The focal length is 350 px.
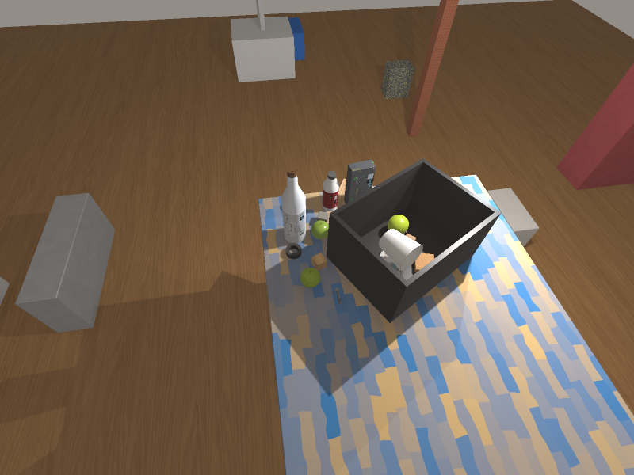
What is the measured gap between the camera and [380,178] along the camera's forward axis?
276.3 cm

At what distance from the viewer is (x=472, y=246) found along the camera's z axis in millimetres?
1067

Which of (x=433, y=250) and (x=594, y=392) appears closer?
(x=594, y=392)

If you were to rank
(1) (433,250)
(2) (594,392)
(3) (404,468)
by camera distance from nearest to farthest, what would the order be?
(3) (404,468), (2) (594,392), (1) (433,250)

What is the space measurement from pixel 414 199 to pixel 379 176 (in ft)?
5.153

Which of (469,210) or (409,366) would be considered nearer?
(409,366)

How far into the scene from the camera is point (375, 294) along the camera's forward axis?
1013 mm

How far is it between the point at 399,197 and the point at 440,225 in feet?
0.574

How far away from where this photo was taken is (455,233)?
1.177 m

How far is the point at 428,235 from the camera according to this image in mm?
1226

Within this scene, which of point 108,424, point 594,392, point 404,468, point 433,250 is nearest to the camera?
point 404,468

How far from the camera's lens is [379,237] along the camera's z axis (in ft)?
3.987

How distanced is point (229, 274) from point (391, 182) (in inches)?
56.23

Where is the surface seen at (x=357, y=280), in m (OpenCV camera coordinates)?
(0.125, 0.132, 1.061)

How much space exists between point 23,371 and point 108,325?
0.433 metres

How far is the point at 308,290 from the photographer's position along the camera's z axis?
108.9cm

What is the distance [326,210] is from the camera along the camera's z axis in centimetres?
128.6

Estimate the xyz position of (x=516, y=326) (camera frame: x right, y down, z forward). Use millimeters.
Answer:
(591, 264, 1029)

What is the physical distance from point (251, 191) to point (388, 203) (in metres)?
1.672

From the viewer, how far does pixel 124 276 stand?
7.147 feet

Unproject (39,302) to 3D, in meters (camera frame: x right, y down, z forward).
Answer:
(-1.348, 0.313, 1.683)

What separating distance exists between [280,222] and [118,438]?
1.353 metres

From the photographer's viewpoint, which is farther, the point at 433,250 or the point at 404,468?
the point at 433,250
